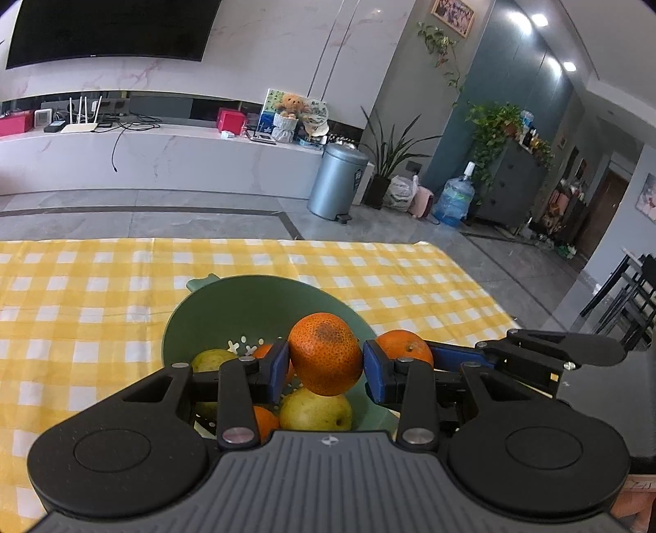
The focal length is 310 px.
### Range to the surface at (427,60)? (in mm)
approx. 1785 mm

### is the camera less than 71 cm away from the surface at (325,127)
no

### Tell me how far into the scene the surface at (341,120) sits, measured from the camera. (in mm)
approx. 1870 mm

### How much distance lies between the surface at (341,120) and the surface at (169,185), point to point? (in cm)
approx. 117.8 cm

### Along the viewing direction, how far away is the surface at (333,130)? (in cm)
approx. 189.5 cm

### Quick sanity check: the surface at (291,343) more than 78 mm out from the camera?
yes

